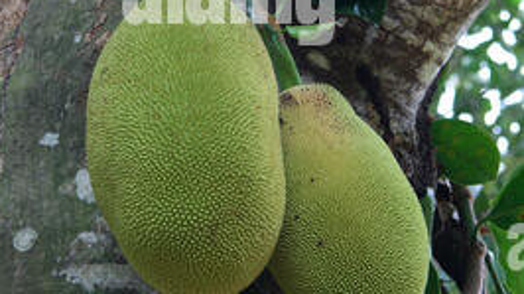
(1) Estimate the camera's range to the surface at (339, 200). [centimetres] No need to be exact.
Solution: 129 centimetres.
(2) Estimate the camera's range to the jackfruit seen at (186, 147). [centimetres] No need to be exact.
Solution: 121 centimetres.
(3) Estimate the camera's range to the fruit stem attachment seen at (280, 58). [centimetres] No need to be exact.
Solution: 147 centimetres.
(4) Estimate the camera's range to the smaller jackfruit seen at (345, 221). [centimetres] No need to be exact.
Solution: 128 centimetres.
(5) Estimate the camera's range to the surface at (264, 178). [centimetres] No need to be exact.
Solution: 124 centimetres.
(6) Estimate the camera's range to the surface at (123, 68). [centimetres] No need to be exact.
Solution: 128 centimetres.
